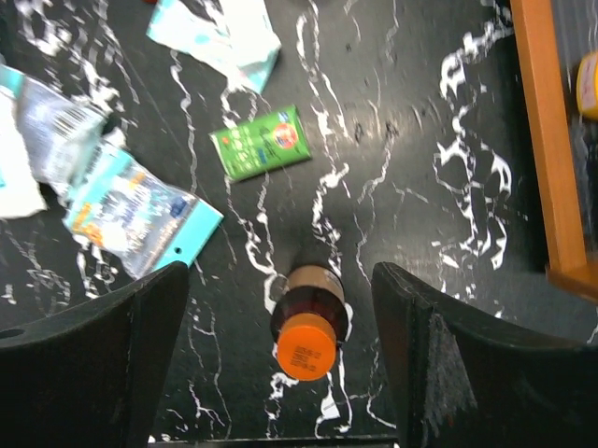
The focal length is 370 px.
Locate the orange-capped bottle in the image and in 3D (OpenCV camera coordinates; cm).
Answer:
(306,329), at (0.3, 4.8, 17.2)

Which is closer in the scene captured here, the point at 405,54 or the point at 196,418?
the point at 405,54

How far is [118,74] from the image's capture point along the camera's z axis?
0.858 ft

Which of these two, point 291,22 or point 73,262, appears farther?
point 73,262

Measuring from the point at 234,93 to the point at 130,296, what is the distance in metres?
0.19

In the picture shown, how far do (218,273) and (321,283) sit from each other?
0.09 m

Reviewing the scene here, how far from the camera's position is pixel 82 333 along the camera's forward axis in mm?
74

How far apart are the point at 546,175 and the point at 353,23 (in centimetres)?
15.7

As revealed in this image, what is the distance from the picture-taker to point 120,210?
10.22 inches

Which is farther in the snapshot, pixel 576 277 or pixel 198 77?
pixel 198 77

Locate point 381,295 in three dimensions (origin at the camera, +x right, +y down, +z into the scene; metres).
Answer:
(0.030, 0.025, 0.133)

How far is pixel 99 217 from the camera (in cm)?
26.0

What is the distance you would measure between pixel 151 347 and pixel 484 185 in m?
0.23

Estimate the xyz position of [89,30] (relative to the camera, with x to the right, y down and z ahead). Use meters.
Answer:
(-0.150, -0.141, 0.259)

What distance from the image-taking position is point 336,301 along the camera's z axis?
209 mm

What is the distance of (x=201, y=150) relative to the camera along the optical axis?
264 mm

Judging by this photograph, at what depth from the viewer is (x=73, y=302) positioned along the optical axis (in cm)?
28.6

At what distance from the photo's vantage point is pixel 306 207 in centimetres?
26.3
